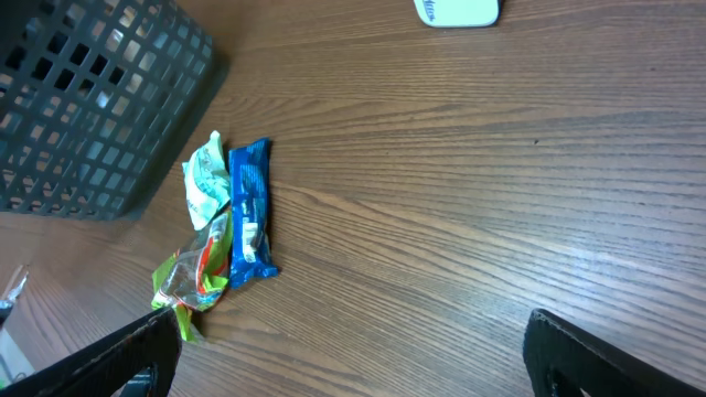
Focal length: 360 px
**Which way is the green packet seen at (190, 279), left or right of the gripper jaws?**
Relative to the end effector, the green packet seen at (190, 279) falls on the left.

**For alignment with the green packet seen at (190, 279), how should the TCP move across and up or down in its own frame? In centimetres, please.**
The alignment correction needed for the green packet seen at (190, 279) in the gripper's own frame is 18.8 centimetres to the left and 19.0 centimetres down.

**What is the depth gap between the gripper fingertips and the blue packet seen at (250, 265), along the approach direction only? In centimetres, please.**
Projected onto the approach axis, the distance from the fingertips to the blue packet seen at (250, 265) comes to 26.3 centimetres.

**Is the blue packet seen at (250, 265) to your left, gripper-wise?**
yes

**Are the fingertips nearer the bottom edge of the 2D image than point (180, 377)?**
No.

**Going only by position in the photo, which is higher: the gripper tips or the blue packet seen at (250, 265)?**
The blue packet seen at (250, 265) is higher in the photo.

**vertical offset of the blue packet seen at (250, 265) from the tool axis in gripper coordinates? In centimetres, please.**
For the arm to point straight at the blue packet seen at (250, 265), its up/down shift in the end effector's frame is 16.8 centimetres down.

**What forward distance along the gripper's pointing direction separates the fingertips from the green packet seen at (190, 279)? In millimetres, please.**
The forward distance from the fingertips along the gripper's axis to the green packet seen at (190, 279) is 265 millimetres.

